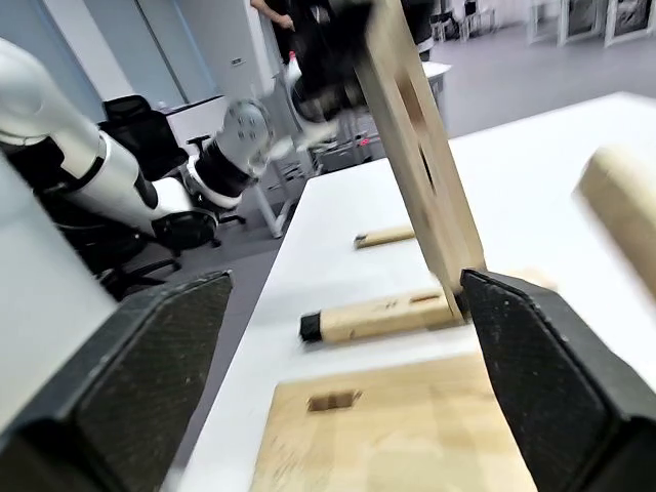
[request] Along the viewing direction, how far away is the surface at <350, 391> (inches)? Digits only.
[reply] 9.7
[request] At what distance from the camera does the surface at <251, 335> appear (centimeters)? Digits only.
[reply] 36.7
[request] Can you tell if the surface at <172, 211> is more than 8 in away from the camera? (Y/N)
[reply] Y
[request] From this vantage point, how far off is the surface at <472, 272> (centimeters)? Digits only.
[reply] 9.3
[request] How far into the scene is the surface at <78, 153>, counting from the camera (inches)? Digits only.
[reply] 11.1
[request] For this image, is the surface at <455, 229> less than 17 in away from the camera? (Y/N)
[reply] Y
